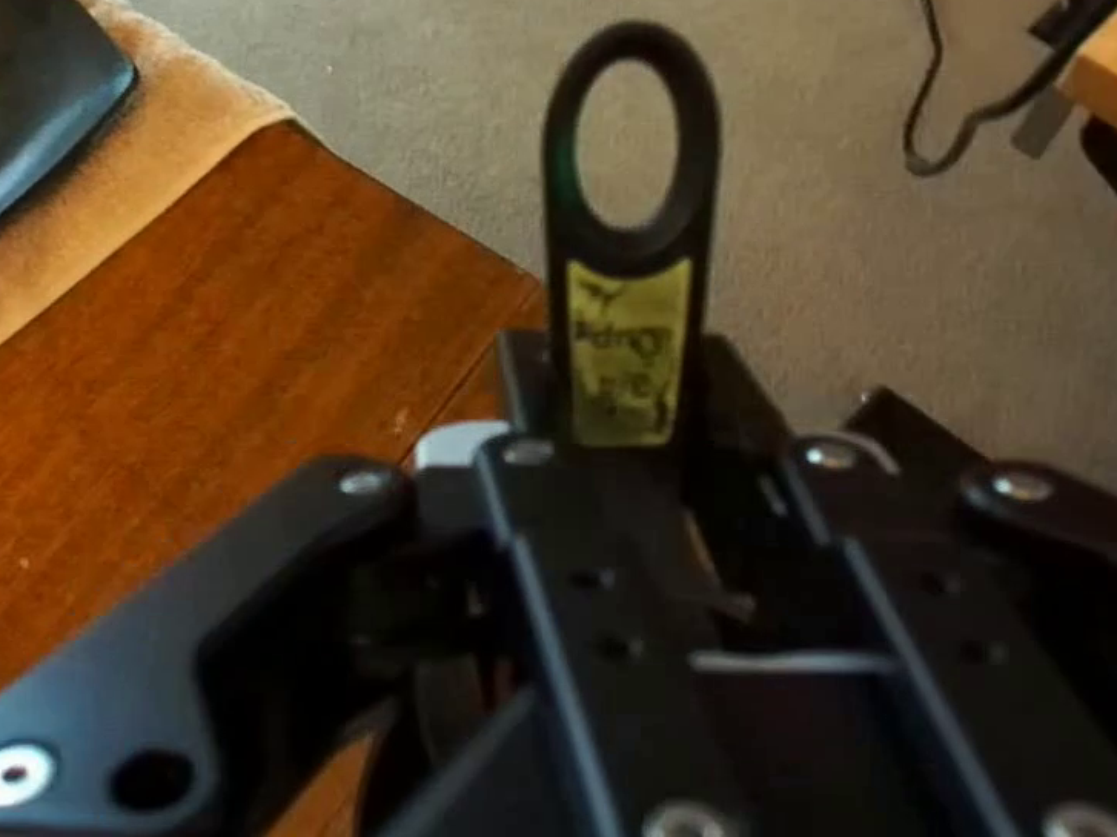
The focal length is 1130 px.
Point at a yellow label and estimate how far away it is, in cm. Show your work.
Pixel: (630, 312)
Edges: (570, 353), (682, 353)
Apparent size = 682 - 570 = 112 px
Physical size ≈ 1.5 cm
Distance from the camera = focal length × physical size / apparent size = 1130 × 1.5 / 112 = 15.1 cm
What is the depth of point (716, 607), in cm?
13.0
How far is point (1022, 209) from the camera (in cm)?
117.2
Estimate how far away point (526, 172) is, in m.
1.282
